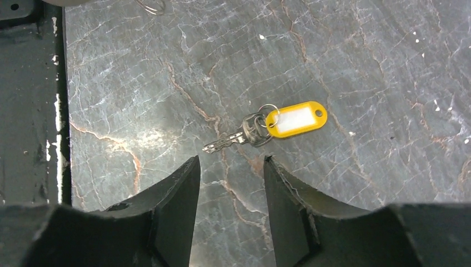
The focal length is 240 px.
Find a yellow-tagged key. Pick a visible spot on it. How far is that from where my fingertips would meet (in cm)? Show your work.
Where the fingertips would meet: pixel (231, 161), depth ≈ 15.0 cm
Yellow-tagged key: pixel (301, 118), depth ≈ 18.0 cm
Forward = object depth − fingertip depth = 18.0 − 15.0 = 3.0 cm
Right of the fingertips ≈ 5.2 cm
Down from the fingertips ≈ -2.9 cm
Distance = √(forward² + right² + down²) = √(3.0² + 5.2² + (-2.9)²) = 6.7 cm
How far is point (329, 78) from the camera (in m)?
0.19
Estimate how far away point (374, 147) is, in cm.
18.2
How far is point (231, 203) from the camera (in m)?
0.17
